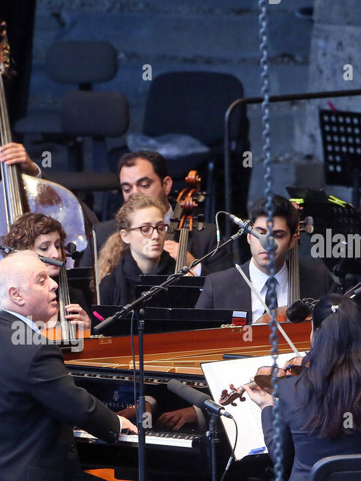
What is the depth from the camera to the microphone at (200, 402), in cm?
847.7
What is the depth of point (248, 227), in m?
8.430
